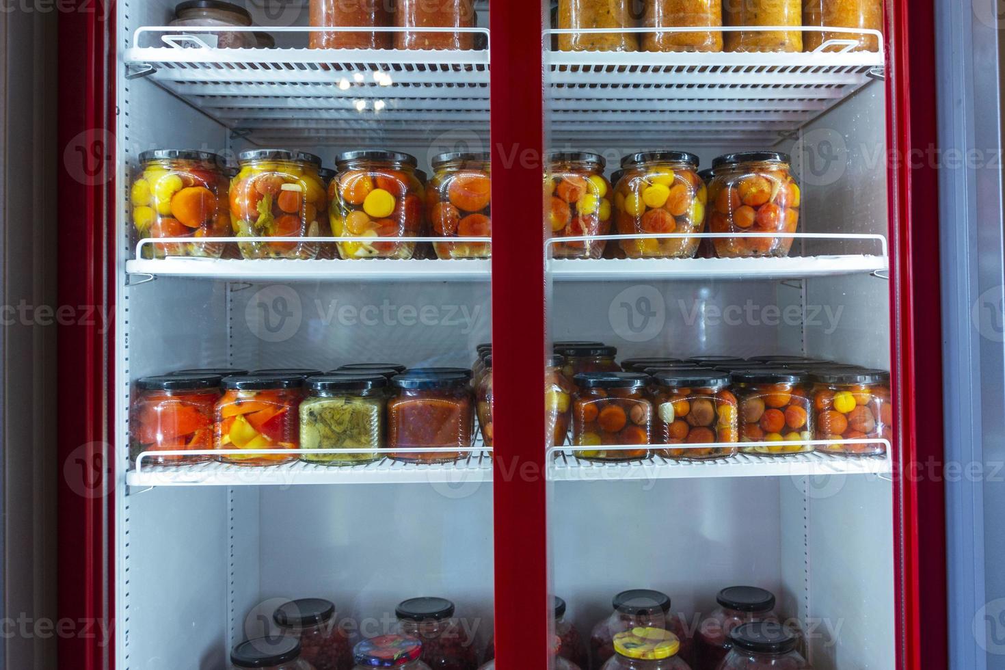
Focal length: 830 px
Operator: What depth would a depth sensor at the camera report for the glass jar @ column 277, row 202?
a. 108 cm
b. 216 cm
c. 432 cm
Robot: a
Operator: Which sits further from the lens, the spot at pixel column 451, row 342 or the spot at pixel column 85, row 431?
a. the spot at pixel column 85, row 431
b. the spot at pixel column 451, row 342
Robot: b
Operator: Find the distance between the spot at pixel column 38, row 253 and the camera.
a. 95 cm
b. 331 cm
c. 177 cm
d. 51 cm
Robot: a
